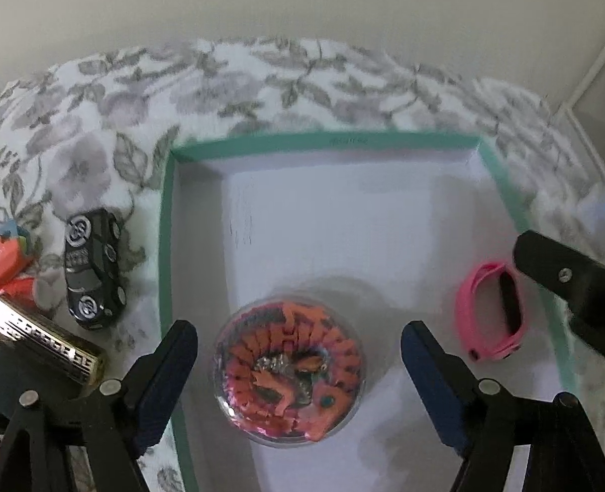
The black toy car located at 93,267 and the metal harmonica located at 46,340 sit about 2.0 inches from each other.
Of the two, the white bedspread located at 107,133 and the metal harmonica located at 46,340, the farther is the white bedspread.
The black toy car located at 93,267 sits 5.4 inches from the camera.
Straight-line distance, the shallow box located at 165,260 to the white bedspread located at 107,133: 5.8 inches.
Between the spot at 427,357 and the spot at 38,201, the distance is 10.6 inches.
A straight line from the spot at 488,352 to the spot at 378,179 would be 5.3 inches long.
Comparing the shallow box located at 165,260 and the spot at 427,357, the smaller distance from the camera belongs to the spot at 427,357.
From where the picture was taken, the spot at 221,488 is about 4.6 inches away.
